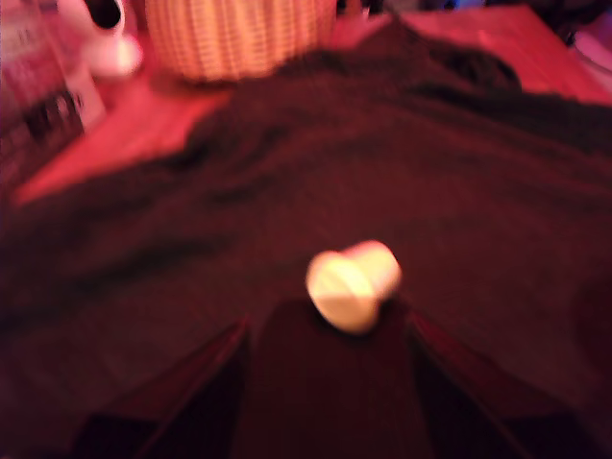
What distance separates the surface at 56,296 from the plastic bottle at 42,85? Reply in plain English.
Straight-line distance, the surface at 56,296 to the plastic bottle at 42,85: 23.1 cm.

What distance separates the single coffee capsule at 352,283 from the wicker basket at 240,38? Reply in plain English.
Straight-line distance, the single coffee capsule at 352,283 to the wicker basket at 240,38: 35.8 cm.

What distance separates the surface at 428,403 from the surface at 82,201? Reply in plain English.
Straight-line distance, the surface at 428,403 to the surface at 82,201: 26.1 cm.

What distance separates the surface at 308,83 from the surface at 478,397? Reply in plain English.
Straight-line distance, the surface at 308,83 to the surface at 478,397: 31.7 cm.

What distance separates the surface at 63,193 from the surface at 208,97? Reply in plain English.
Straight-line distance, the surface at 63,193 to the surface at 208,97: 23.2 cm.

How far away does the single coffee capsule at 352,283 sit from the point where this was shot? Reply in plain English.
In this image, the depth of the single coffee capsule at 352,283 is roughly 20.1 cm.

